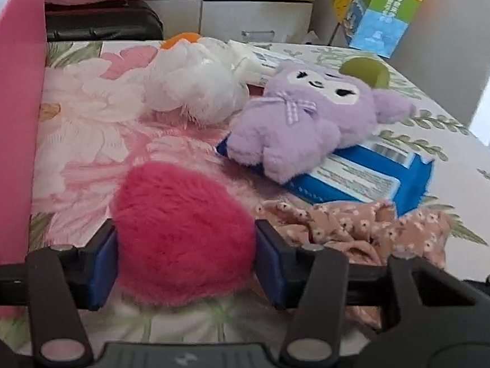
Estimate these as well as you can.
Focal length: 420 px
Q1. width of the pink fuzzy ball at 183,234 (centimetres)? Leave out the unit.
A1. 4.6

Q2. Report the depth value at the purple plush at 308,114. Give it in centimetres. Leave out the unit.
A2. 23.0

